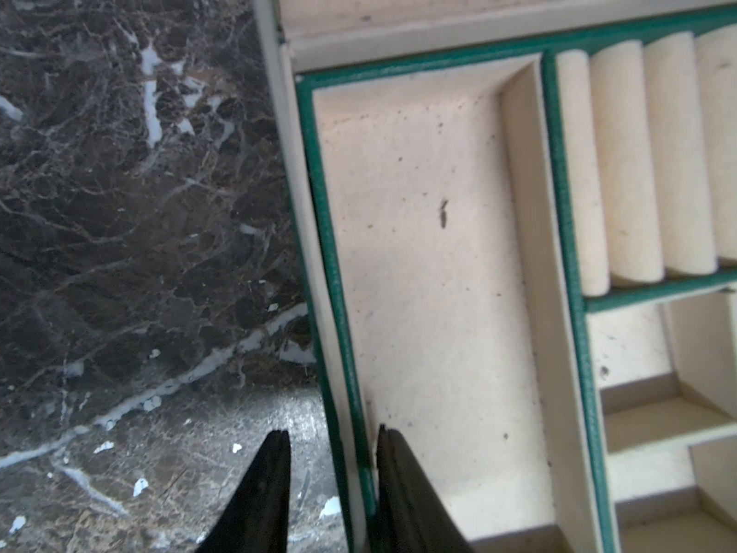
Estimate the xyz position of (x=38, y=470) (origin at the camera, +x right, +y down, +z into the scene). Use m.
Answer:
(-0.146, 0.081, 0.121)

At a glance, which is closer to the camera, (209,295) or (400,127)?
(400,127)

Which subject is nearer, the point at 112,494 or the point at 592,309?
the point at 592,309

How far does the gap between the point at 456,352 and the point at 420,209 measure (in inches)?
1.98

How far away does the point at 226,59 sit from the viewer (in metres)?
0.123

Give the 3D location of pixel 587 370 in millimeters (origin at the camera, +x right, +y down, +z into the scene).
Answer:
(65, 26, 102)

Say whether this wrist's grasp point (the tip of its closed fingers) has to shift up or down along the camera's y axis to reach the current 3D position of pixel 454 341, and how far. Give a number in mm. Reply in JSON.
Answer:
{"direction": "up", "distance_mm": 26}

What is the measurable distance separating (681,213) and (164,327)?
7.33 inches

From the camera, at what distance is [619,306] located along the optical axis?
0.331 feet

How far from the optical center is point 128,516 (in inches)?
5.08

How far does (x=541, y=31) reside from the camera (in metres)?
0.091

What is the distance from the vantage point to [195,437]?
0.432 ft

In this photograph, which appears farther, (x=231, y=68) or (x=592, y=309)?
(x=231, y=68)

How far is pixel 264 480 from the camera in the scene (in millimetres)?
70

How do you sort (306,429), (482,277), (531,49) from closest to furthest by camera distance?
(531,49) → (482,277) → (306,429)

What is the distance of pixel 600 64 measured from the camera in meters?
0.094

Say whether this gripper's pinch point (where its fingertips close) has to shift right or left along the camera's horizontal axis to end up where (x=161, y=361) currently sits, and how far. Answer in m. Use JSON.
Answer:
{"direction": "left", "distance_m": 0.080}

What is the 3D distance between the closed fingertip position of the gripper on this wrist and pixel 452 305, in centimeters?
5.9

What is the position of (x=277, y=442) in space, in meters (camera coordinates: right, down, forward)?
(-0.026, 0.043, 0.084)

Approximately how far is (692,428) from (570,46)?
12.0cm

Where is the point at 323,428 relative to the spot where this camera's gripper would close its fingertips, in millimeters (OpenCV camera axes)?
(-10, 17, 46)

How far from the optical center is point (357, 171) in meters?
0.112

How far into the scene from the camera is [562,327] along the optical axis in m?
0.102

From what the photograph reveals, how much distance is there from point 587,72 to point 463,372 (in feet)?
0.308

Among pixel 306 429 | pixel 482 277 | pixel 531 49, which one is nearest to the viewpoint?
pixel 531 49

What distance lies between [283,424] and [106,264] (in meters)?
0.101

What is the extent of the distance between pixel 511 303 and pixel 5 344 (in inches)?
8.11
